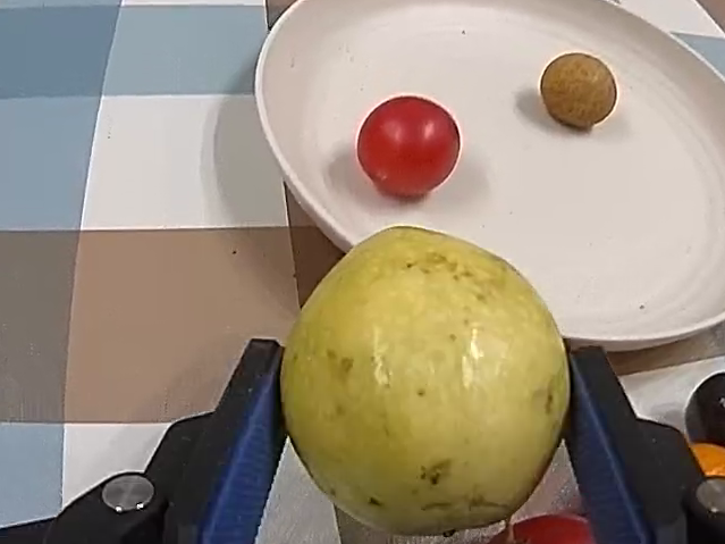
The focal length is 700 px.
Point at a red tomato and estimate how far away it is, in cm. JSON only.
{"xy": [409, 145], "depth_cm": 21.0}
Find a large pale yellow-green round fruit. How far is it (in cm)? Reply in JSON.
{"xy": [428, 370], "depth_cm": 9.5}
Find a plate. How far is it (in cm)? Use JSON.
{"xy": [648, 227], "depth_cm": 24.3}
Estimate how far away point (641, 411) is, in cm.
19.0
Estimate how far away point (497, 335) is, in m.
0.10
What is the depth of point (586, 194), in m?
0.25
